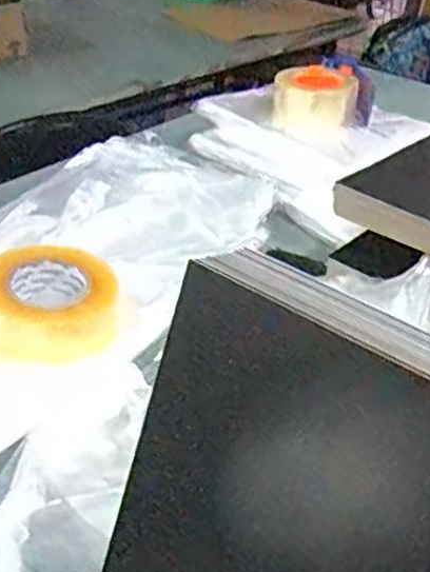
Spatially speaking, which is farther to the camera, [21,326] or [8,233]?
[8,233]

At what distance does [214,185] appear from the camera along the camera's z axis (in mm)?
947

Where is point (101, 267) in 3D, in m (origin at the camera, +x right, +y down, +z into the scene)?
(-0.115, -0.020, 0.732)

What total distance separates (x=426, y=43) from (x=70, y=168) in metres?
1.626

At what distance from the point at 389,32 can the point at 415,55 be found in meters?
0.119

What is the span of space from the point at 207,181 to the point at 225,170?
0.042 metres

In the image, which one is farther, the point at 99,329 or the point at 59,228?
the point at 59,228

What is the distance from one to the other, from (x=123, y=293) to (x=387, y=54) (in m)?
1.905

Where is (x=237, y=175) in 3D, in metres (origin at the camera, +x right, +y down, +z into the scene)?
(0.031, -0.152, 0.975)

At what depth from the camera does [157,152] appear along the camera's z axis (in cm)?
100.3

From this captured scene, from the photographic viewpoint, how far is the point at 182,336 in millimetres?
350

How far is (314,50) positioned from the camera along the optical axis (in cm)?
249.2

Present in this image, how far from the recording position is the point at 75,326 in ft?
2.329

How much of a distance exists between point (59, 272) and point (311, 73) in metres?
0.510

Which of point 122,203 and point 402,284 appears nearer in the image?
point 402,284

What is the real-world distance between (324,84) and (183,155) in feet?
0.750

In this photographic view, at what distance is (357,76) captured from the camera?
102.8 centimetres

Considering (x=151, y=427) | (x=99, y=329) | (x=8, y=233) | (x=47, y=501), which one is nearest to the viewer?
(x=151, y=427)

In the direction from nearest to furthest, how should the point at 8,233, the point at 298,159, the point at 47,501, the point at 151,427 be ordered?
1. the point at 151,427
2. the point at 47,501
3. the point at 8,233
4. the point at 298,159

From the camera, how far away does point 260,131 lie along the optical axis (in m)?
1.010

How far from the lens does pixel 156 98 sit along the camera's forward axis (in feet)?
6.770

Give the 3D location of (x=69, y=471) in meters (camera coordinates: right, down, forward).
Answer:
(-0.114, 0.144, 0.573)

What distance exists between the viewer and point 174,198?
2.958ft
